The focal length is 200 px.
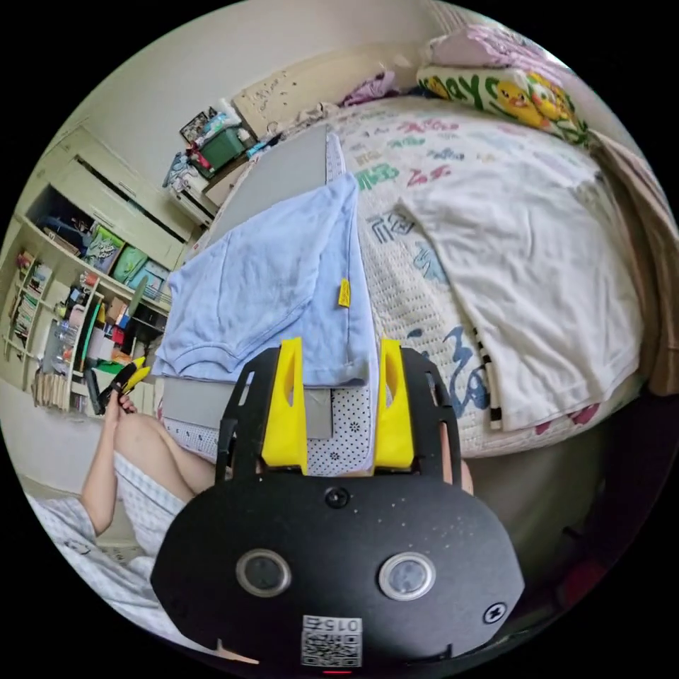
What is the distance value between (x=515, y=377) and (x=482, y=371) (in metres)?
0.042

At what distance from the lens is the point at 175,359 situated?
38.5 cm

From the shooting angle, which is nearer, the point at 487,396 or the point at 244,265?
the point at 487,396

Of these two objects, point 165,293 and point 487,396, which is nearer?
point 487,396

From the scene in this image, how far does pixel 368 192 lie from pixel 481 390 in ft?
1.487

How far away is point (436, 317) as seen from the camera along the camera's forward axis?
0.237 meters

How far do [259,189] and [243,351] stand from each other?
758 mm

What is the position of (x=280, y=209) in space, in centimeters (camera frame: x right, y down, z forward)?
(-13.5, -31.4, 38.5)

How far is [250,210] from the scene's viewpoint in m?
0.577

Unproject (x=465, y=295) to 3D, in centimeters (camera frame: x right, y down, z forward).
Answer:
(16.6, -6.6, 22.5)

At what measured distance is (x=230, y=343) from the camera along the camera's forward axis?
327 millimetres

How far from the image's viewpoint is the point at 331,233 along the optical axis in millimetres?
334

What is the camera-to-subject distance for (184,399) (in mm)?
375

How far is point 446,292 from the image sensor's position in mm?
243

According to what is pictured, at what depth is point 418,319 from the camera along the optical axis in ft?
0.813

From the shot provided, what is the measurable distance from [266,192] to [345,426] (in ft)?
2.692

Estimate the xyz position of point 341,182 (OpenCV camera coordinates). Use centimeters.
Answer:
(0.5, -36.2, 35.3)

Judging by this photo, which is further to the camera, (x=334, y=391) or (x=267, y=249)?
(x=267, y=249)

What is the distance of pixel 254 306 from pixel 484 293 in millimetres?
360

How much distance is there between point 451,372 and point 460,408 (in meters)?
0.043

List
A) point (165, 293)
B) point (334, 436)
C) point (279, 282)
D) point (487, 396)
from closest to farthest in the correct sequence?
point (487, 396) → point (334, 436) → point (279, 282) → point (165, 293)

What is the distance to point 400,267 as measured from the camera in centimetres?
28.1

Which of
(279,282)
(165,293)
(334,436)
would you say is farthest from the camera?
(165,293)
